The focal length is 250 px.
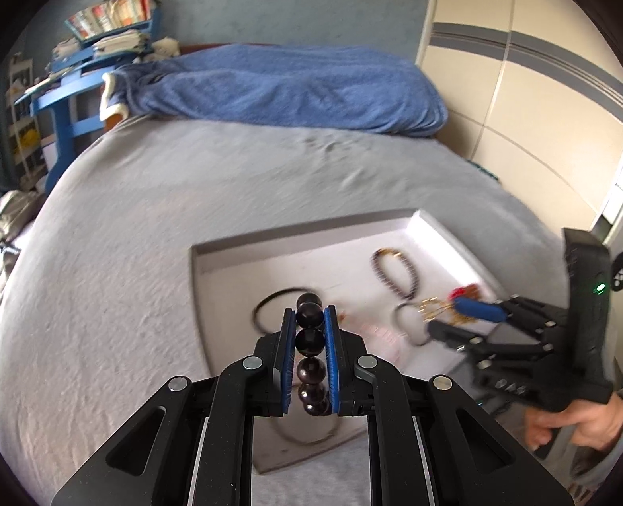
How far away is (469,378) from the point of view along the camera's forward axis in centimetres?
17.4

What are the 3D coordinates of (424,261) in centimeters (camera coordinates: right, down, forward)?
(14.2, 1.0, 28.7)

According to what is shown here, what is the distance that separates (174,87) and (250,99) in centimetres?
28.7

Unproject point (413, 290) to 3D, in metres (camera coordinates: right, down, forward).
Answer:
(0.110, 0.040, 0.246)

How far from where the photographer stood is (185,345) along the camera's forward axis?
16.9 centimetres

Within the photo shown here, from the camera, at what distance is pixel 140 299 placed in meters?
0.19

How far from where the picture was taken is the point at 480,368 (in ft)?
0.37

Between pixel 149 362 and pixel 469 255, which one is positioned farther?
pixel 469 255

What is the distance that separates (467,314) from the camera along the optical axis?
0.20m

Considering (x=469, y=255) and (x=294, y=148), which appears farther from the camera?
(x=294, y=148)

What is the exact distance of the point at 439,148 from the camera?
2.791 ft

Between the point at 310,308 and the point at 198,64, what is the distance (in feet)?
3.85

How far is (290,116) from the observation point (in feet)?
2.49

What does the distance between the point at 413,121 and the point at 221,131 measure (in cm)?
70.9

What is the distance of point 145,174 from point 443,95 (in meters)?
1.88

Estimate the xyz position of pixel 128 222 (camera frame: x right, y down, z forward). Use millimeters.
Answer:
(-244, -41, 260)

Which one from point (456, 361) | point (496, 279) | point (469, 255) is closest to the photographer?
point (456, 361)

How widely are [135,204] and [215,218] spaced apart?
0.14m

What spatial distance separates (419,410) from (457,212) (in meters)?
0.48

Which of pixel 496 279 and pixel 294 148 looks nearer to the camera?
pixel 496 279

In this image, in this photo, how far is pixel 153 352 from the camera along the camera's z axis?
156 mm

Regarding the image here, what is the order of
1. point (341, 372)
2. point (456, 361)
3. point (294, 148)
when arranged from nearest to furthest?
point (341, 372) < point (456, 361) < point (294, 148)

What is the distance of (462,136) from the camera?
1.27 m
